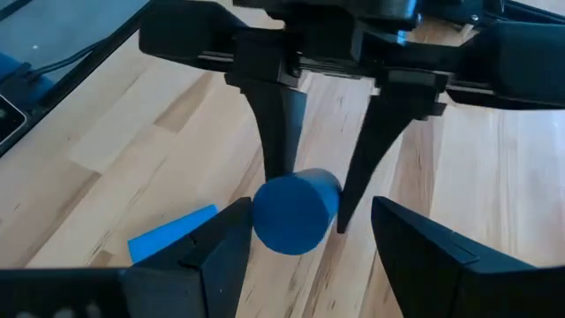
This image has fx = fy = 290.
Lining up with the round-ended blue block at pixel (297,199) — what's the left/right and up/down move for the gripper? Slide 0.7 cm left and 0.6 cm up.
